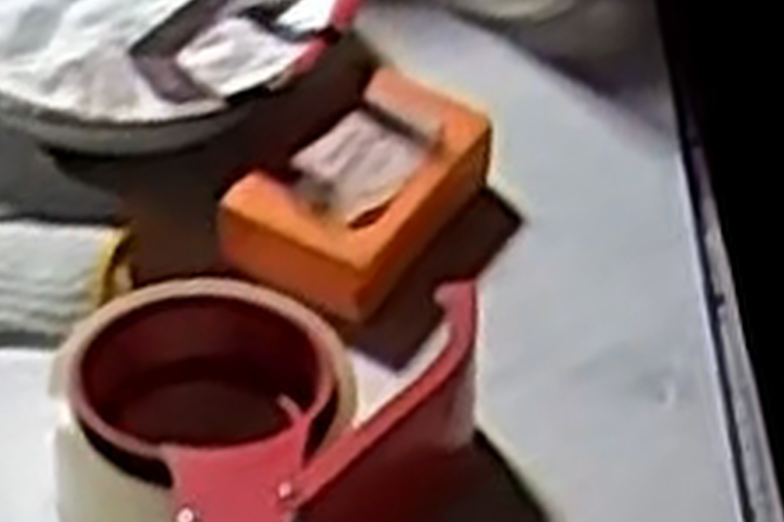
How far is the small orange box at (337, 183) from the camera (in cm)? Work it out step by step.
Opposite edges: (439, 89), (269, 287)
Physical size: about 9.0 cm
Size in the image = sqrt((439 - 269)^2 + (287 - 89)^2) = 261 px
Focal length: about 2230 px
Distance from the camera = focal length * physical size / size in the image = 2230 * 9.0 / 261 = 76.9 cm
